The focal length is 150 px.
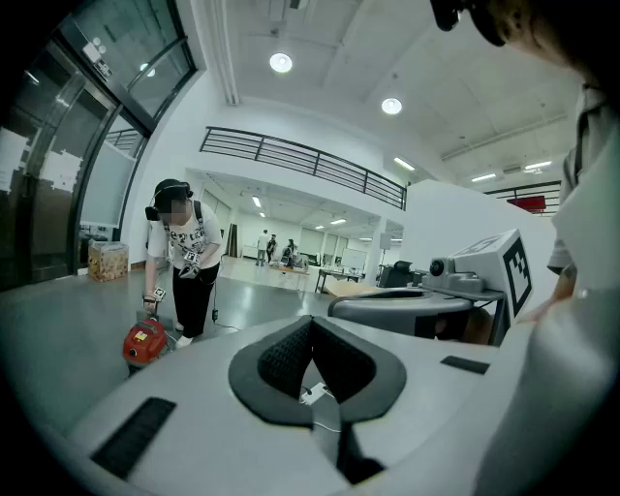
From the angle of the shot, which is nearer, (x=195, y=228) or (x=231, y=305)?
(x=195, y=228)

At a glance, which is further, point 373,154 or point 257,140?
point 373,154

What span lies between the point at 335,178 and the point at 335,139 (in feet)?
4.473

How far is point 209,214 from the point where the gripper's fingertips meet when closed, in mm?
1172

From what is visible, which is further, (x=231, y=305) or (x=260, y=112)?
(x=260, y=112)

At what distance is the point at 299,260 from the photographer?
12.765 ft

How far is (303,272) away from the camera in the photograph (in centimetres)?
357.3

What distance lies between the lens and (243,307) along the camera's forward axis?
2.076 meters

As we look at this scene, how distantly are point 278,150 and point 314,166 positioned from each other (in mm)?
1055

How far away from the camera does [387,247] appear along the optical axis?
3.570m

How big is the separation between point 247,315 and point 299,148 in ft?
13.454

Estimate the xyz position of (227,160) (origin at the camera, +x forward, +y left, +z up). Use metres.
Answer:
(3.092, 2.047, 2.112)

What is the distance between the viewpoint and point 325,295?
3570mm

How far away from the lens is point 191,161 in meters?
2.851

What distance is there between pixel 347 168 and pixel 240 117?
3.491 meters

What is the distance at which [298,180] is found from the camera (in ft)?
11.582

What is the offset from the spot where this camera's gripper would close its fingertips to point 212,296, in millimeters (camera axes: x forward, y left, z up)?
(2010, 1621, -825)

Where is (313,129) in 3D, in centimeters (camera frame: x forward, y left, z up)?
(372.9, -12.9, 346.2)

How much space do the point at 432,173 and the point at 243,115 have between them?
24.341ft

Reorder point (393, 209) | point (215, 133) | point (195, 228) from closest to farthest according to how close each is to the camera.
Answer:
point (195, 228) → point (215, 133) → point (393, 209)

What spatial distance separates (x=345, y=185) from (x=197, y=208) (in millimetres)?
3834

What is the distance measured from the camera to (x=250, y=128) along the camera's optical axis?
3.292 metres

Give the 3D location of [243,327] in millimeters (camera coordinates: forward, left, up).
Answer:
(1549, 792, -1012)

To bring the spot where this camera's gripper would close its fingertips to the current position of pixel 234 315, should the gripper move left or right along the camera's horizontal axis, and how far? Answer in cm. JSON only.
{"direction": "left", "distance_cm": 102.6}

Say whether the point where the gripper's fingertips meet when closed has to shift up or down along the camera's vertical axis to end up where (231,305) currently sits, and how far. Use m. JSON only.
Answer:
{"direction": "down", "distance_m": 0.894}

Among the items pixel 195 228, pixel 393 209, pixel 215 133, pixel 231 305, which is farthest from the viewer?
pixel 393 209

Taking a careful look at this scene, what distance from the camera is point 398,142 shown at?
418.2 centimetres
